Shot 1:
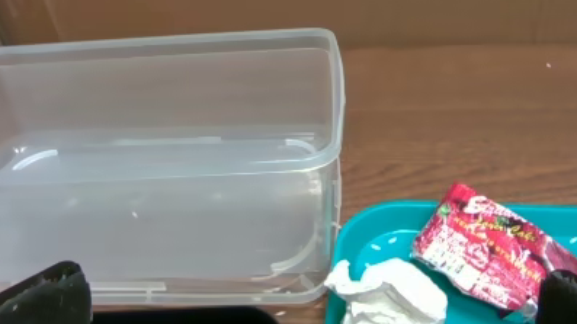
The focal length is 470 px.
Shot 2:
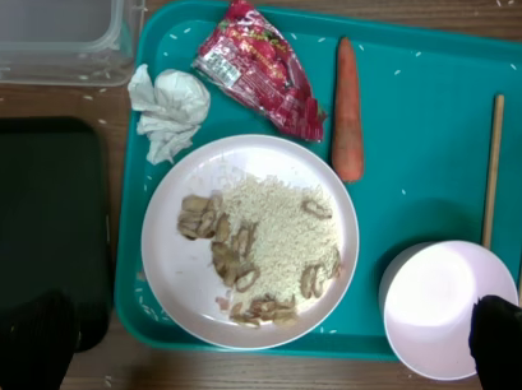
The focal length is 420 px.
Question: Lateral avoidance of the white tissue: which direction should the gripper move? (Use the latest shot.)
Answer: Right

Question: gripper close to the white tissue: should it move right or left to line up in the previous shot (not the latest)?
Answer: Right

